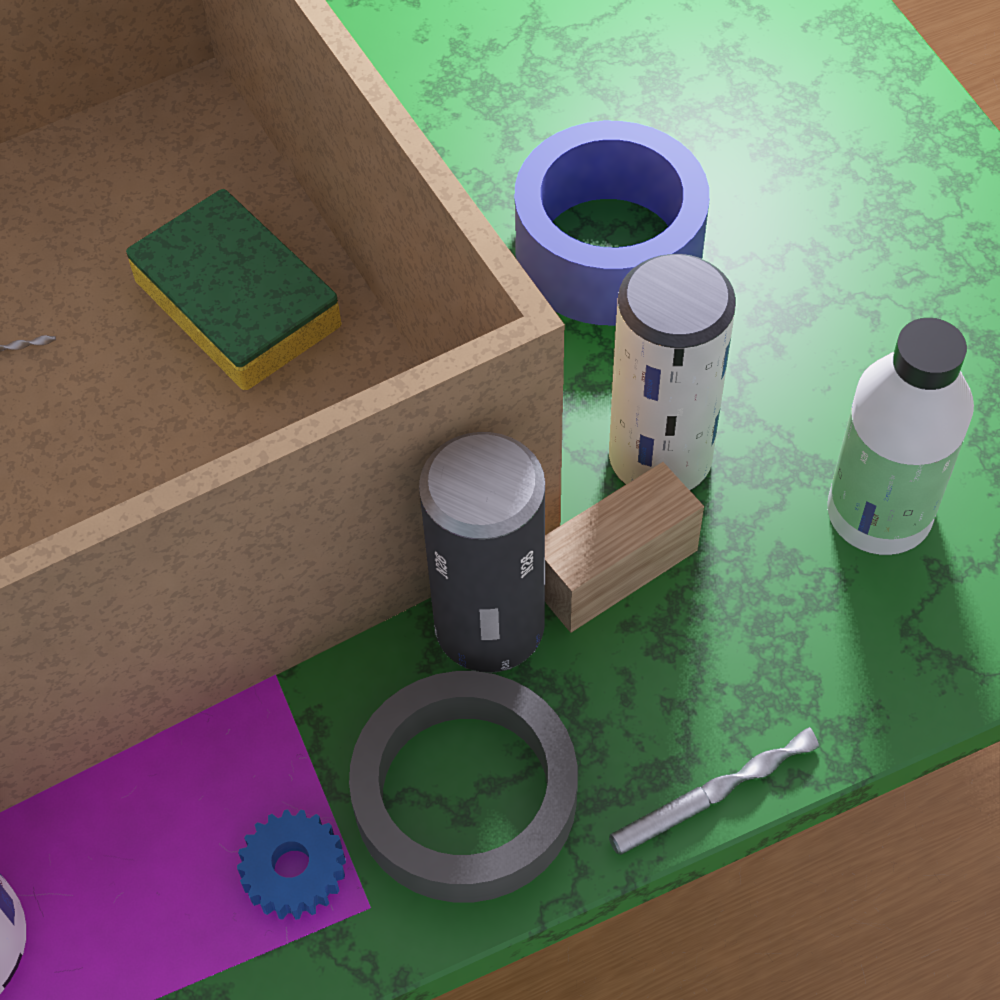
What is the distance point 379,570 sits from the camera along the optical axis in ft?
2.669

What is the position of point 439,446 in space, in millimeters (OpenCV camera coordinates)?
(-26, -23, 757)

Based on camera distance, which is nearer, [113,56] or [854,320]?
[854,320]

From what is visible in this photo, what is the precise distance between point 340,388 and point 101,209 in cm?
18.9

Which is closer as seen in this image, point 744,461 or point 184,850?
point 184,850

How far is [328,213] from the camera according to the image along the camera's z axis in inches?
38.13

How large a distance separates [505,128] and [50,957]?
0.527 meters

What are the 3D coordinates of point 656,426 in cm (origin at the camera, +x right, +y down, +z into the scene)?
(7.4, -3.5, 83.1)

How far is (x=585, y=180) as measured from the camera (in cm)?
97.6

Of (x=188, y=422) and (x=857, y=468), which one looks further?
(x=188, y=422)

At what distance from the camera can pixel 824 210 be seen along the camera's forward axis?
0.985 meters

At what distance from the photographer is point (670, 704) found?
0.827 metres

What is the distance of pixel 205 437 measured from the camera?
909 mm

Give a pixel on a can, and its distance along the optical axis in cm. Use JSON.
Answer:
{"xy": [485, 549], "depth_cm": 73.4}

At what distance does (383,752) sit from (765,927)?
710mm

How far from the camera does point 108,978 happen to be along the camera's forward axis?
0.764 meters

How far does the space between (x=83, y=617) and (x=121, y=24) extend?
0.427 metres

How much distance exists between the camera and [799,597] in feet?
2.809
